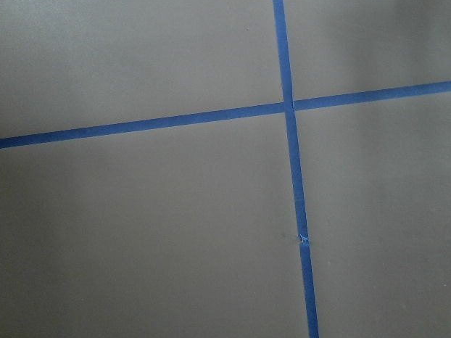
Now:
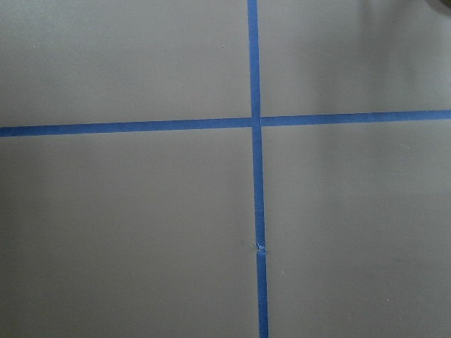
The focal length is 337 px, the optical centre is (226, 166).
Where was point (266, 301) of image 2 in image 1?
[313, 293]
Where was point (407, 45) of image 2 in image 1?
[450, 7]
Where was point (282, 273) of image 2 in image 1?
[328, 263]
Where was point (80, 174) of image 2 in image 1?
[111, 176]
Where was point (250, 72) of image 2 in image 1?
[279, 53]
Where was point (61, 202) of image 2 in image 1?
[96, 205]
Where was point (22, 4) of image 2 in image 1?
[38, 7]
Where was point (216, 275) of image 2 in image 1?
[259, 270]
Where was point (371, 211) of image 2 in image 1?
[421, 192]
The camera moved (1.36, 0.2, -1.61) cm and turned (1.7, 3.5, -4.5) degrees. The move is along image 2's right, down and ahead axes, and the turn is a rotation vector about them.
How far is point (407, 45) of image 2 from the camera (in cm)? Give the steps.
In image 1: (450, 7)
Lens distortion: small
With the camera's turn undone = (450, 7) rotated by (-1.7, -3.5, 4.5) degrees = (430, 41)
Shift in x = 430 - 407 = 23 px
Pixels from centre = 430 - 226 = 204 px
Depth = (focal length * move right - pixels from centre * move ahead) / shift = (337 * 1.36 - 204 * (-1.61)) / 23 = (458.32 - (-328.44)) / 23 = 786.76 / 23 = 34.2 cm
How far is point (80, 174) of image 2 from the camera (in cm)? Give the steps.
In image 1: (111, 176)
Lens distortion: small
With the camera's turn undone = (111, 176) rotated by (-1.7, -3.5, 4.5) degrees = (87, 176)
Shift in x = 87 - 80 = 7 px, too small to triangulate
Estimated depth ~ 34.7 cm
